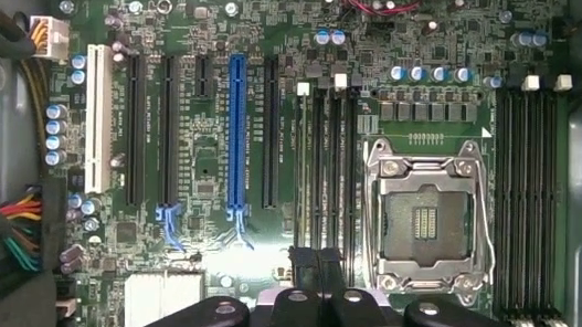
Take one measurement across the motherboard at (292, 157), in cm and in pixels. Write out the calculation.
Physical size: about 28.0 cm
Edge pixels: (51, 169), (498, 147)
Size in pixels = sqrt((498 - 51)^2 + (169 - 147)^2) = 448 px
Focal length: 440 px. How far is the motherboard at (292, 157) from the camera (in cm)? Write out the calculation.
Distance = focal length * physical size / size in pixels = 440 * 28.0 / 448 = 27.5 cm
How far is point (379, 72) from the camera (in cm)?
27.4
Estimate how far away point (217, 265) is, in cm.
26.9
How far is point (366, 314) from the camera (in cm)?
10.0
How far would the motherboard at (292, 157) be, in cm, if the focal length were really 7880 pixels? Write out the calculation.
Distance = focal length * physical size / size in pixels = 7880 * 28.0 / 448 = 492.5 cm
